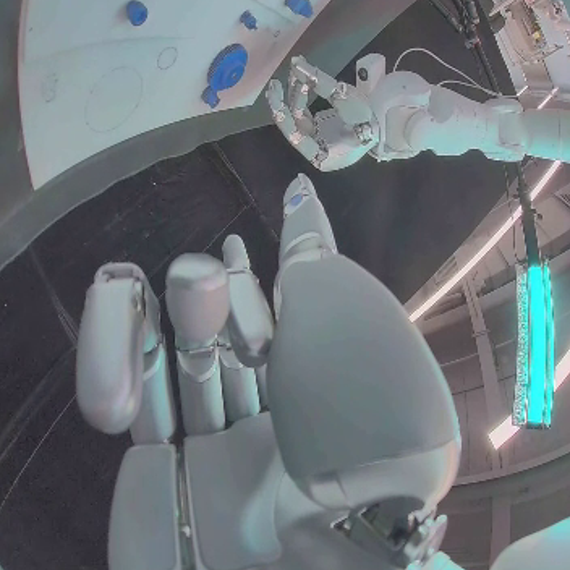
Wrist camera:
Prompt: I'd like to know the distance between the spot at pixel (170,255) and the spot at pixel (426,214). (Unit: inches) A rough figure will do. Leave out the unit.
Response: 42

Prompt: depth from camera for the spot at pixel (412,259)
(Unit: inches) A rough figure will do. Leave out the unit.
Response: 39

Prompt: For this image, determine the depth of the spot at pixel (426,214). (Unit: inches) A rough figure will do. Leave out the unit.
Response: 34

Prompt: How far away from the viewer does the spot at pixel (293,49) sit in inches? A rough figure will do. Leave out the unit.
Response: 13

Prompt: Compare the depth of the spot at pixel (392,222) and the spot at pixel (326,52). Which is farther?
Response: spot at pixel (392,222)

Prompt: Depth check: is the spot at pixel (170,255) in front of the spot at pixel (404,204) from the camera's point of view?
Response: Yes

